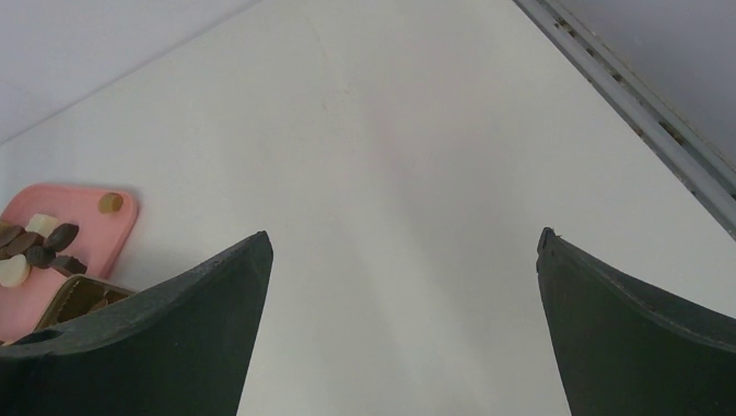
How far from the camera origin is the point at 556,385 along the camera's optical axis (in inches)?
13.01

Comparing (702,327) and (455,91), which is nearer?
(702,327)

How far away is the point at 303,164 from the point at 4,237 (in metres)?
0.390

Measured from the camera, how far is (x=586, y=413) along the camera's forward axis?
106 millimetres

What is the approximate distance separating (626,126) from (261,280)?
14.79 inches

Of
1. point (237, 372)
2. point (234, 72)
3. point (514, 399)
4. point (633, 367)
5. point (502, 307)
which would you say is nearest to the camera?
point (633, 367)

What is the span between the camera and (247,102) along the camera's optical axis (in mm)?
585

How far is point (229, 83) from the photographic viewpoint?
615 millimetres

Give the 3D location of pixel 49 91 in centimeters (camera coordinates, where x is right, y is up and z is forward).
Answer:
(-45.0, 16.7, 69.7)

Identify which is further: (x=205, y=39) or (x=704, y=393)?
(x=205, y=39)

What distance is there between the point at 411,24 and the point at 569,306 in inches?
19.49

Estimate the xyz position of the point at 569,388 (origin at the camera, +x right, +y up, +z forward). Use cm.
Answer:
(5.1, -4.6, 11.8)

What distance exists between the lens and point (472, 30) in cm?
51.1

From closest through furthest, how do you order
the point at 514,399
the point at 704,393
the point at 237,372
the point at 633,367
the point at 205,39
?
the point at 704,393
the point at 633,367
the point at 237,372
the point at 514,399
the point at 205,39

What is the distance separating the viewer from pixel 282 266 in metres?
0.460

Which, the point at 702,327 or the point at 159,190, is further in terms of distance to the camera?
the point at 159,190

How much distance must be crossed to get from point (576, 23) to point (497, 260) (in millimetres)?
298

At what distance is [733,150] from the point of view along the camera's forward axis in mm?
379

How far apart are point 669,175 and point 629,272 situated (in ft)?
0.303

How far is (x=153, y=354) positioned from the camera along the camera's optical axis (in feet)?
0.274

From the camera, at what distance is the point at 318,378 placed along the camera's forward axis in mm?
399

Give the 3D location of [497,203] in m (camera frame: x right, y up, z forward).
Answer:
(0.115, 0.004, 0.410)

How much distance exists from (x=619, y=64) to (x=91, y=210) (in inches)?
24.63
